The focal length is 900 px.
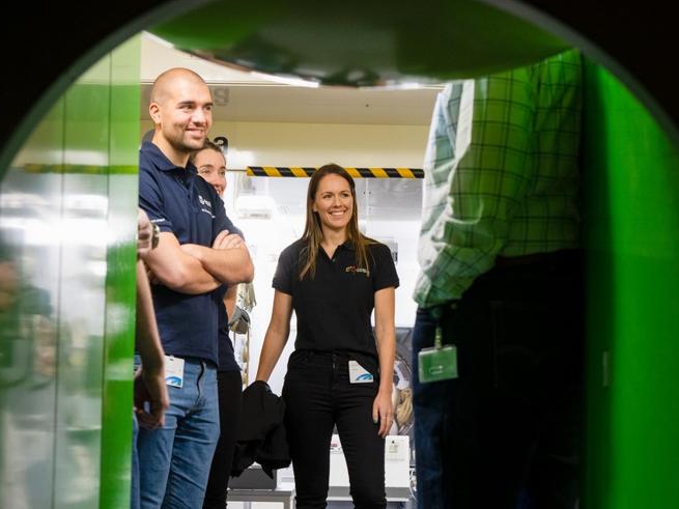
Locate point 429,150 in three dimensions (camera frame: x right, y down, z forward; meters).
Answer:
(0.16, -0.18, 1.56)

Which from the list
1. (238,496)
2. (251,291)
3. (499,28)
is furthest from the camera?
(251,291)

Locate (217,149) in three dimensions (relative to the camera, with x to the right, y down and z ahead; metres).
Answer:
(-0.45, -0.39, 3.35)

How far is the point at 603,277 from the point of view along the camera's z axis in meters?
1.42

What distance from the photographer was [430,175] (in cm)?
154

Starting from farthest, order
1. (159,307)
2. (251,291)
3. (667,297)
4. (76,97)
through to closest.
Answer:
(251,291), (159,307), (76,97), (667,297)

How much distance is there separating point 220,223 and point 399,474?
340 cm

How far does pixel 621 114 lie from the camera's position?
1.31m

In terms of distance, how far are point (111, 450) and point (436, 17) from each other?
1196mm

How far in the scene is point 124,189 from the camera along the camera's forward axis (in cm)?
183

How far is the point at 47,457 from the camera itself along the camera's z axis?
1.38m

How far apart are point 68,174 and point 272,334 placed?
1769 mm

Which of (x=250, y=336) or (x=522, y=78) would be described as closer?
(x=522, y=78)

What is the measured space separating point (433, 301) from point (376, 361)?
152 cm

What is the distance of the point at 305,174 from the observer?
494 cm

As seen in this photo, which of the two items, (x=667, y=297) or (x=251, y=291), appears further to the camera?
(x=251, y=291)

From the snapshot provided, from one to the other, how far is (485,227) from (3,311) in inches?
27.0

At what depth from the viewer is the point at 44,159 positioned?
128 cm

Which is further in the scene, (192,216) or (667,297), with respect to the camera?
(192,216)

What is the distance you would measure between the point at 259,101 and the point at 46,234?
3428 millimetres

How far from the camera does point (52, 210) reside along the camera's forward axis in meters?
1.33

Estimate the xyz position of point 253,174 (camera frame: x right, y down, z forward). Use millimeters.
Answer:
(-471, -437, 4957)

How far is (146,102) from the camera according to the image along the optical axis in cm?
480
